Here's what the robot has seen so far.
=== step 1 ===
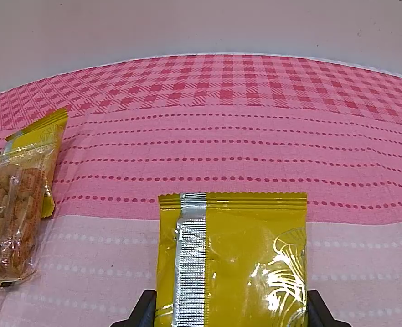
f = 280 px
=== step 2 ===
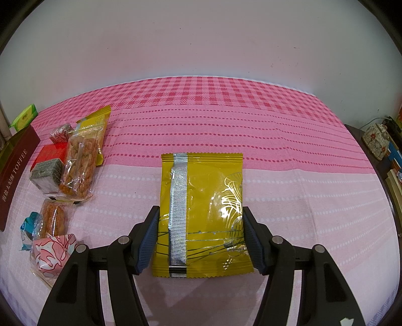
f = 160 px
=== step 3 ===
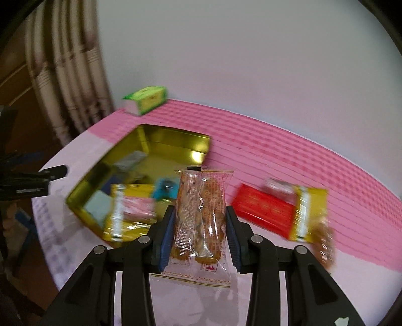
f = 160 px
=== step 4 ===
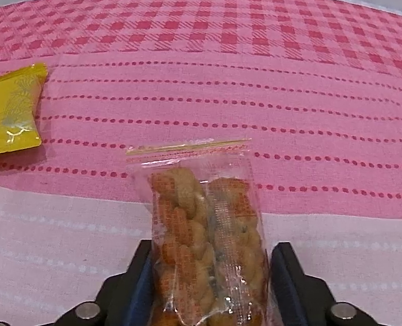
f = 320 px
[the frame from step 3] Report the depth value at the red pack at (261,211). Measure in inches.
8.2
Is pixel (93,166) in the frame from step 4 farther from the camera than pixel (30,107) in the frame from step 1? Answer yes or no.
no
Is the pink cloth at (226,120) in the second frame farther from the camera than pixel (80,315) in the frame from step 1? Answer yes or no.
yes
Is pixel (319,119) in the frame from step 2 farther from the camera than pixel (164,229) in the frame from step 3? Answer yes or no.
yes
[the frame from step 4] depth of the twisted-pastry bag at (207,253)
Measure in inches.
4.1
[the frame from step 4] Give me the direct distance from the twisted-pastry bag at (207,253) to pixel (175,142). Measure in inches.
2.9
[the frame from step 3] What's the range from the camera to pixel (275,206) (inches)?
8.4
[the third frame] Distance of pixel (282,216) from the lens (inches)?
7.9
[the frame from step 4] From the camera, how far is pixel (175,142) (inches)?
6.4
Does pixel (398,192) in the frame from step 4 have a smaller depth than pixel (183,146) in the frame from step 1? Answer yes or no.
yes
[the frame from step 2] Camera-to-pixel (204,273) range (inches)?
3.5
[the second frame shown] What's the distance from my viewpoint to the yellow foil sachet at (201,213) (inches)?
4.0
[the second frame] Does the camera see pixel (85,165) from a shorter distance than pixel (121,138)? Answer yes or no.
yes
